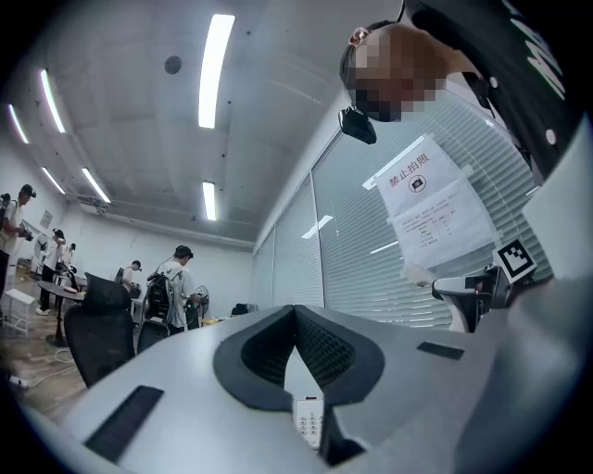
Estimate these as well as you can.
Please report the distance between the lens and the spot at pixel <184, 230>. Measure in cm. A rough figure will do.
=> About 318 centimeters.
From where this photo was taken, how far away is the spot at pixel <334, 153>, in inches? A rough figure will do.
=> About 39 inches.
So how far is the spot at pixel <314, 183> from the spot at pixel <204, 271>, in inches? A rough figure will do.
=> About 150 inches.
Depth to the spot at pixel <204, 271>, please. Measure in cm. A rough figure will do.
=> About 344 centimeters.
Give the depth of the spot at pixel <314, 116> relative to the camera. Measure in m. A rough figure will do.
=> About 1.49 meters.
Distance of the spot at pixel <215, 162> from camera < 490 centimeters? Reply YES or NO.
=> YES.
